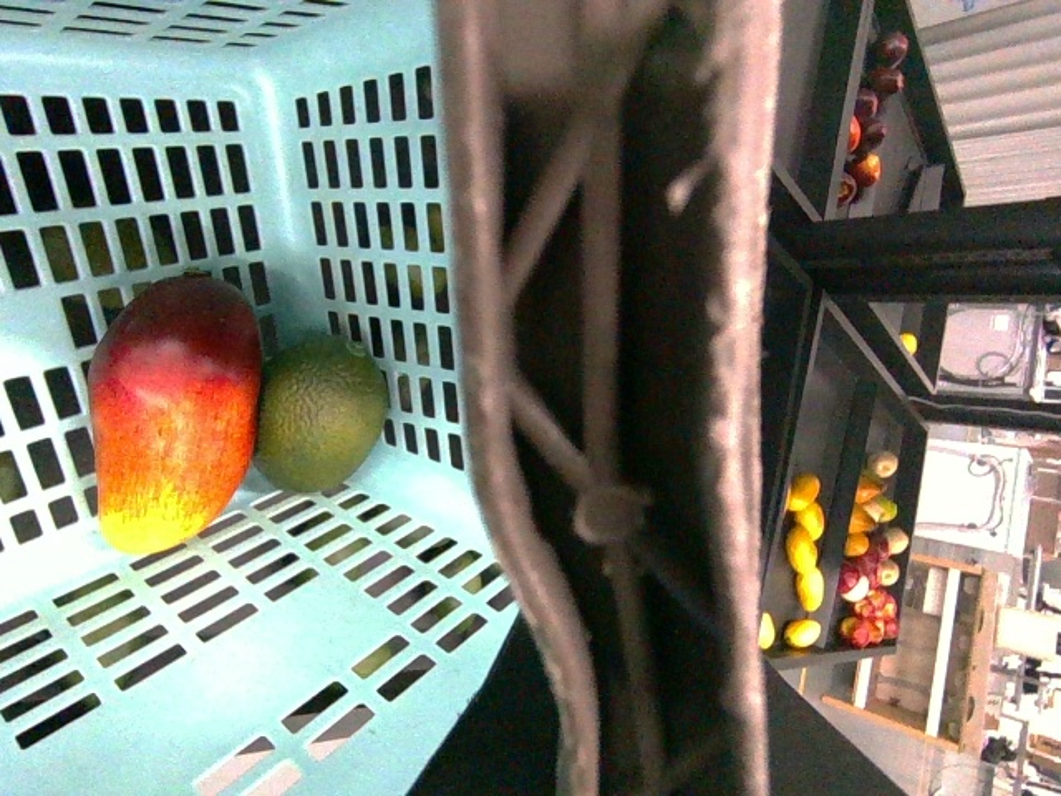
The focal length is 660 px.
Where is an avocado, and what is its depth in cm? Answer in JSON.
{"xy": [319, 413], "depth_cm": 28.2}
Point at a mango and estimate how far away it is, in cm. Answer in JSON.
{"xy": [174, 407], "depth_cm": 23.4}
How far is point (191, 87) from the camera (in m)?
0.272
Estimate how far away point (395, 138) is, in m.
0.259
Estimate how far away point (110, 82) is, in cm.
24.9
